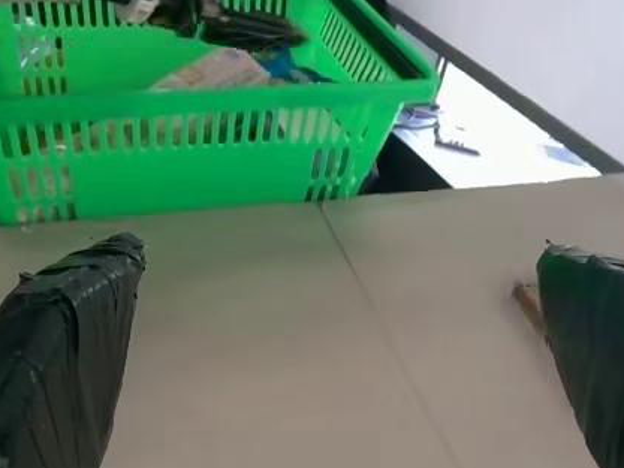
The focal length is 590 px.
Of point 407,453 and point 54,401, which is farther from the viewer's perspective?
point 407,453

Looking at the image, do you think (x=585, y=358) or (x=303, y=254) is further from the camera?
(x=303, y=254)

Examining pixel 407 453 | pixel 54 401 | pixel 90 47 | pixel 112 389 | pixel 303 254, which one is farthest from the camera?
pixel 90 47

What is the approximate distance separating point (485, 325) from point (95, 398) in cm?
39.2

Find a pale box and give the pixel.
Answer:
(207, 75)

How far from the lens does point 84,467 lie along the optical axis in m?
0.075

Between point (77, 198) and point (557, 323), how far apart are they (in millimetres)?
423

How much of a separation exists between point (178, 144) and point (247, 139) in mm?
56

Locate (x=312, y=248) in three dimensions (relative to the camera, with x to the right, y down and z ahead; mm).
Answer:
(0, 12, 466)

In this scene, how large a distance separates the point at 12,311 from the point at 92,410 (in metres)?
0.017

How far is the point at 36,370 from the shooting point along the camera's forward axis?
62 mm

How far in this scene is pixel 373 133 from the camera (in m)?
0.516

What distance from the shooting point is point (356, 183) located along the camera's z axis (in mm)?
539

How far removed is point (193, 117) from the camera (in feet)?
1.464

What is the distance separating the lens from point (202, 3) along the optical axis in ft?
1.220

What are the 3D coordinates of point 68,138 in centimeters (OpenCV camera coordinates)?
(-17.5, -6.9, 41.2)

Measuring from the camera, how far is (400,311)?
17.09 inches

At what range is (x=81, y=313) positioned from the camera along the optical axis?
2.82 inches
